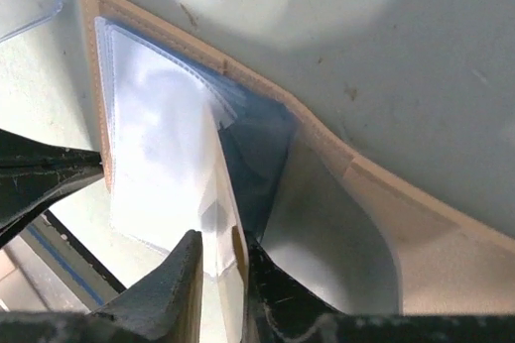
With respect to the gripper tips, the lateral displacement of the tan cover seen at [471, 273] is 6.0 centimeters right.
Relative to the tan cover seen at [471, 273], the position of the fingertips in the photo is higher.
